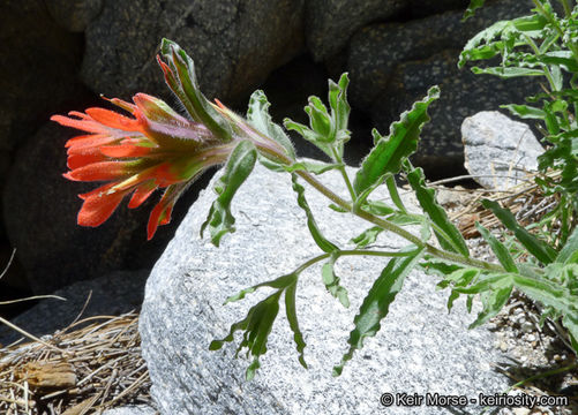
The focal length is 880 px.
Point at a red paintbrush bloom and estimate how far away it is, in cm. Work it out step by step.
Pixel: (155, 145)
Opposite edges: (67, 178), (233, 113)
Size in the image = √((233 − 67)² + (178 − 113)²) = 178 px
True size ≈ 5.6 cm
Distance = focal length × true size / size in the image = 880 × 5.6 / 178 = 27.7 cm
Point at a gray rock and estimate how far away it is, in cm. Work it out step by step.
Pixel: (498, 150)
Opposite edges: (464, 120), (527, 173)
Size in the image = √((527 − 464)² + (173 − 120)²) = 82 px
True size ≈ 5.1 cm
Distance = focal length × true size / size in the image = 880 × 5.1 / 82 = 54.7 cm
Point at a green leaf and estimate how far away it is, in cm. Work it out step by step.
Pixel: (378, 302)
Opposite edges: (333, 375), (413, 247)
Size in the image = √((413 − 333)² + (375 − 247)²) = 151 px
True size ≈ 5.3 cm
Distance = focal length × true size / size in the image = 880 × 5.3 / 151 = 30.9 cm
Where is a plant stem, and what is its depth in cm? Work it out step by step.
Pixel: (397, 228)
Opposite edges: (298, 173), (503, 270)
Size in the image = √((503 − 298)² + (270 − 173)²) = 227 px
True size ≈ 7.8 cm
Distance = focal length × true size / size in the image = 880 × 7.8 / 227 = 30.2 cm
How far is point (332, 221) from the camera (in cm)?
48.1
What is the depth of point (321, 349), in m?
0.389
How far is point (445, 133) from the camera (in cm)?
62.4
